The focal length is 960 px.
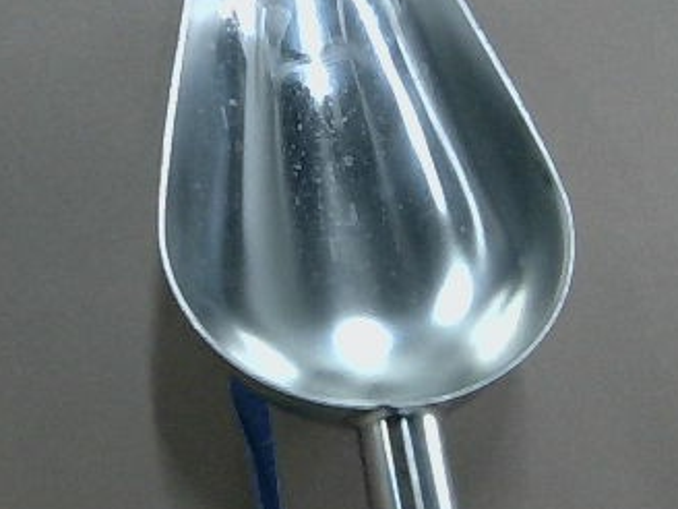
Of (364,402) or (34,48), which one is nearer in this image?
(364,402)

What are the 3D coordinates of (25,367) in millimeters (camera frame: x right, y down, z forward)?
(-83, 30, 252)

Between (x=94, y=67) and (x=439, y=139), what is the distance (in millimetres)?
104

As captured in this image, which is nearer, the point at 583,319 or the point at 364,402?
the point at 364,402

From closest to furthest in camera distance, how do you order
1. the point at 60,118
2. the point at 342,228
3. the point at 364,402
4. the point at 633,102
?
the point at 364,402 → the point at 342,228 → the point at 60,118 → the point at 633,102

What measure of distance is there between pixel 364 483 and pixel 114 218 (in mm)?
98

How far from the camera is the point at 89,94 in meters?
0.274

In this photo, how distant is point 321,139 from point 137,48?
0.066 m

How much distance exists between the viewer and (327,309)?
24.0 cm

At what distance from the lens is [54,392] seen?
9.88 inches

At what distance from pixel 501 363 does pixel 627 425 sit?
55 millimetres

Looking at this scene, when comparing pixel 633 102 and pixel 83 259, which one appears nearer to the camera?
pixel 83 259

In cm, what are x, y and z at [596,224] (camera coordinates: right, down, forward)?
(7.3, -0.9, 28.2)

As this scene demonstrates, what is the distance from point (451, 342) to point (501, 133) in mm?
59

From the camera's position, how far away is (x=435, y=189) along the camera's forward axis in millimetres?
255

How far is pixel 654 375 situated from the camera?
10.72 inches

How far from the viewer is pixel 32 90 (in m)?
0.272

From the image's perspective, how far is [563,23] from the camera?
11.73 inches

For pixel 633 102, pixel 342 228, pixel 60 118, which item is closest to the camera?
pixel 342 228

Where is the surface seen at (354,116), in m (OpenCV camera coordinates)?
(0.004, -0.038, 0.264)

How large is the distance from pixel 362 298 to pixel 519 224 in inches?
1.75

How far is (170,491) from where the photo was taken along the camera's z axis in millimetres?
248

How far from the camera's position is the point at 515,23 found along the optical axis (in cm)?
29.6
